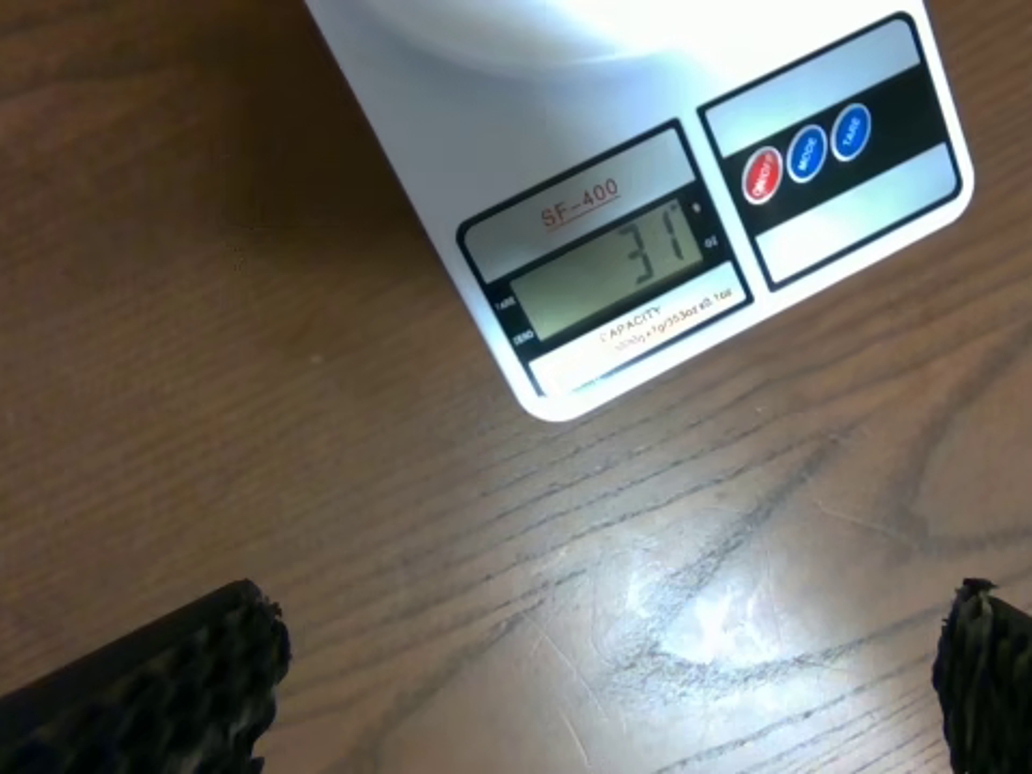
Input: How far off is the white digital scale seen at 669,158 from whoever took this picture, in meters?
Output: 0.188
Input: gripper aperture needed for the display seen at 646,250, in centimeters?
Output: 1.8
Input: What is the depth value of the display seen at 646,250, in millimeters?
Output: 192
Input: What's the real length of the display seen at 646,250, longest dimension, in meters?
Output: 0.050
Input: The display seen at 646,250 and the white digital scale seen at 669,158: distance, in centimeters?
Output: 2.5
